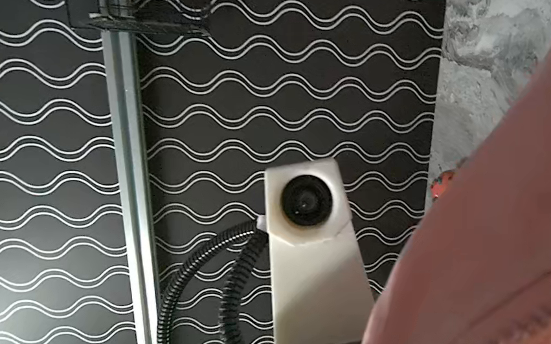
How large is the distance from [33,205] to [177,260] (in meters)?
0.184

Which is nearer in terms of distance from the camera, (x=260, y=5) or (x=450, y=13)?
(x=450, y=13)

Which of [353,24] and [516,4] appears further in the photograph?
[353,24]

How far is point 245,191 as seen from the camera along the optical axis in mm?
627

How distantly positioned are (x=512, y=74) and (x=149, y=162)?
447 millimetres

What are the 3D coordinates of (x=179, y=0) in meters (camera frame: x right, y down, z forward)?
(-0.107, -0.187, 0.580)

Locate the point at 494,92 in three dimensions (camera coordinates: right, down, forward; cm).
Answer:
(21.5, -7.2, 40.9)

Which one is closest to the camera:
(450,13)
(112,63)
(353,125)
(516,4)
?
(516,4)

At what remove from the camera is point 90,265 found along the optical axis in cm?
63.0

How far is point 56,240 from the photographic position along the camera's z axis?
62.3 centimetres

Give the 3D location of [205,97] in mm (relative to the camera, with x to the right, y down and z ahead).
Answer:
(-84, -84, 602)

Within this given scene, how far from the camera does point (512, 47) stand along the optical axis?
38.4 cm

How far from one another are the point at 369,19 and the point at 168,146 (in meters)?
0.308

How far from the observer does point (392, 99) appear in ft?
2.010

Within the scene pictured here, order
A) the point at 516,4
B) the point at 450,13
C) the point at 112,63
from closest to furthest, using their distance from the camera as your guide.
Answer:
1. the point at 516,4
2. the point at 450,13
3. the point at 112,63

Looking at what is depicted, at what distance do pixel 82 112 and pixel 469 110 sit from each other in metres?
0.463

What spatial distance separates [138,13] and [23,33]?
127mm

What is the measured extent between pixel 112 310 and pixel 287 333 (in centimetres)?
53.1

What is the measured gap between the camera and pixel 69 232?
62.2cm

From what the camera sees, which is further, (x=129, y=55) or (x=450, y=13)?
(x=129, y=55)

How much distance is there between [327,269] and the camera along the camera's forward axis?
18.1cm

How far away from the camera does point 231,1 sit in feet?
1.914

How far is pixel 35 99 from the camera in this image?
0.591m
